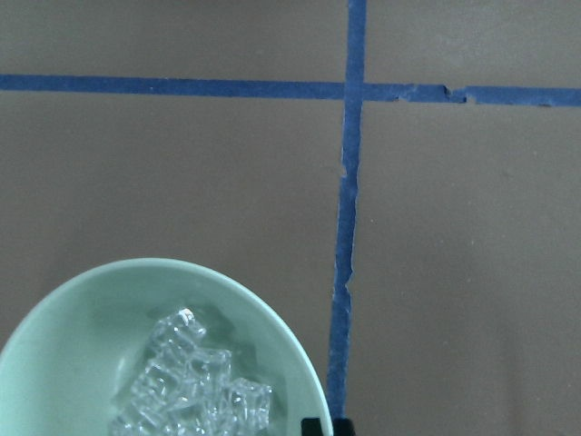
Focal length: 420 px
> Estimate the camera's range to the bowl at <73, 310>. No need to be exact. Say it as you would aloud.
One hundred eighty-four millimetres
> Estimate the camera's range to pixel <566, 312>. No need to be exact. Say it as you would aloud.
Two hundred four millimetres
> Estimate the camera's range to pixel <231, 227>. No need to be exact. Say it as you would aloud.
Two hundred twenty-six millimetres
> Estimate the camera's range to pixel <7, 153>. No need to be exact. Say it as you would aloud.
Two hundred forty-five millimetres
